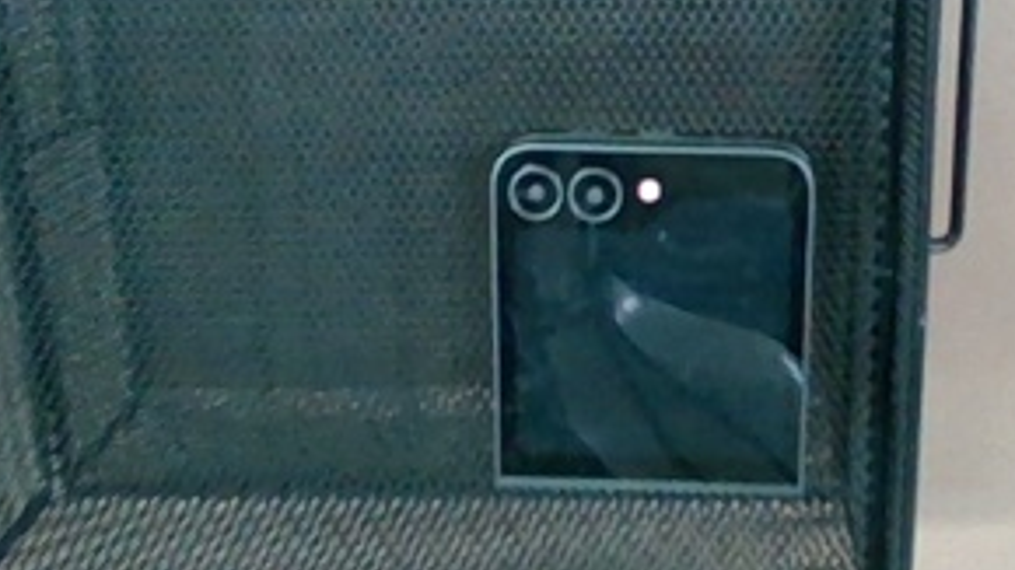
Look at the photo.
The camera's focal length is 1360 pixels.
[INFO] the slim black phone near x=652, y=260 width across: 7.0 cm
